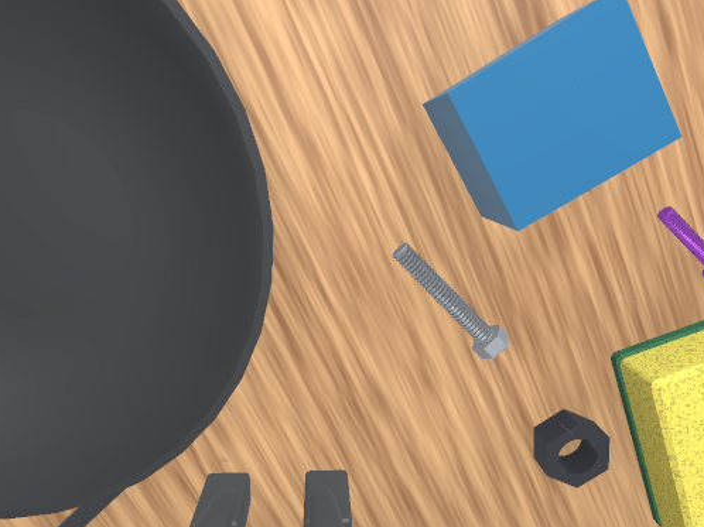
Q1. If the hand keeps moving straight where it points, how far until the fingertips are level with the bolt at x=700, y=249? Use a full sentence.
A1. The approach-axis offset between the TCP and the bolt at x=700, y=249 is 3.6 inches.

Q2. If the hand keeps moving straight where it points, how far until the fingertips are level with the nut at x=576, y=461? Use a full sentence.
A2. The approach-axis offset between the TCP and the nut at x=576, y=461 is 3.8 inches.

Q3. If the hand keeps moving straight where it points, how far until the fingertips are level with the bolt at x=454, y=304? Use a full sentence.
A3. The approach-axis offset between the TCP and the bolt at x=454, y=304 is 3.6 inches.

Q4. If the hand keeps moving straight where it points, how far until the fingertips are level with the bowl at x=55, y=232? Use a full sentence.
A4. The approach-axis offset between the TCP and the bowl at x=55, y=232 is 3.8 inches.

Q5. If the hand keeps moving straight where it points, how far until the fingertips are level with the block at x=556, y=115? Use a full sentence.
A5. The approach-axis offset between the TCP and the block at x=556, y=115 is 2.4 inches.

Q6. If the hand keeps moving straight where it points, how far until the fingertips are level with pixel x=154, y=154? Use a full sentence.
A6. The approach-axis offset between the TCP and pixel x=154, y=154 is 3.7 inches.

